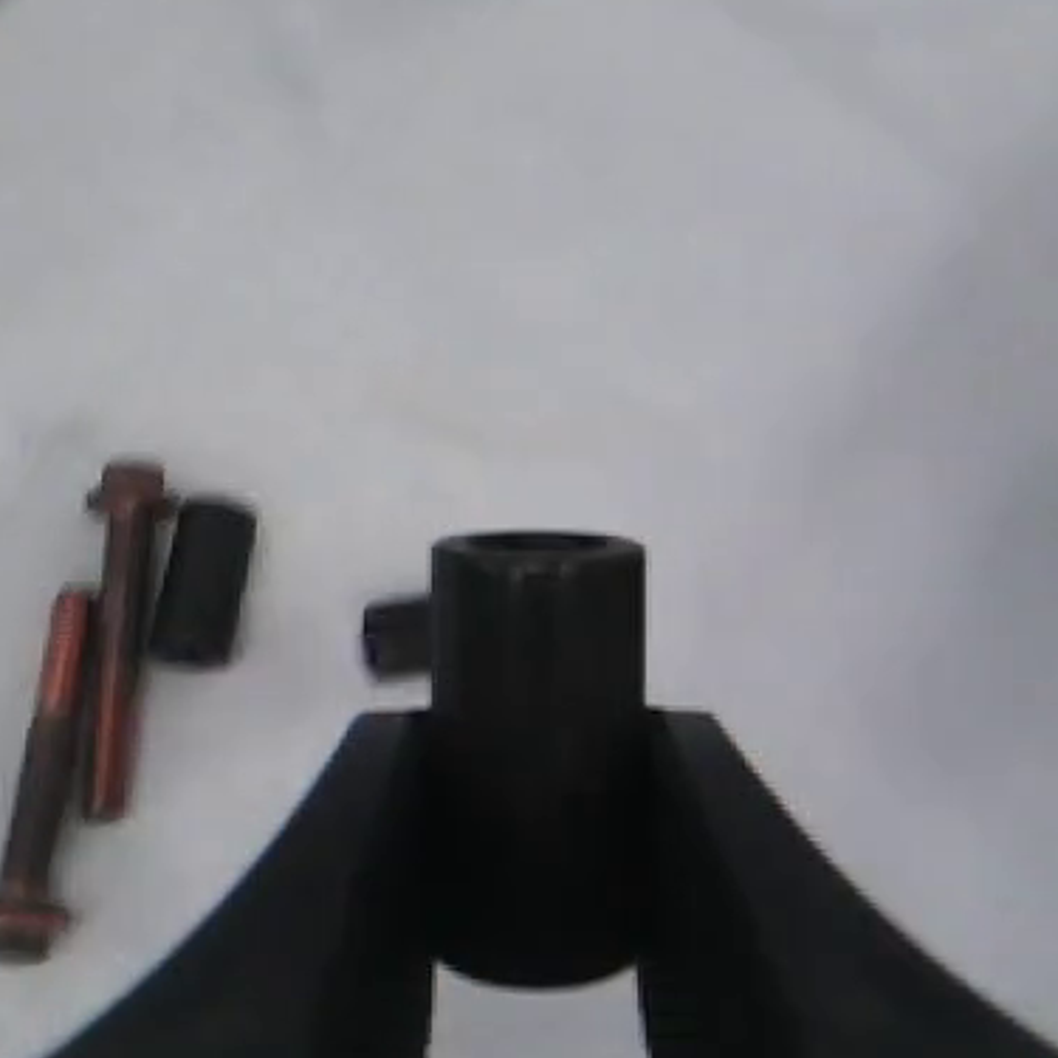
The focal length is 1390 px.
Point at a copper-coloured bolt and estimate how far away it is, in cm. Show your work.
Location: (131, 500)
Opposite edges: (123, 817), (130, 461)
Size in the image = sqrt((130 - 123)^2 + (817 - 461)^2) = 356 px
Real size: about 7.7 cm
Depth = focal length * real size / size in the image = 1390 * 7.7 / 356 = 30.1 cm
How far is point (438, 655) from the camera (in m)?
0.110
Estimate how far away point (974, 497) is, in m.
0.391
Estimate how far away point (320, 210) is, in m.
0.370
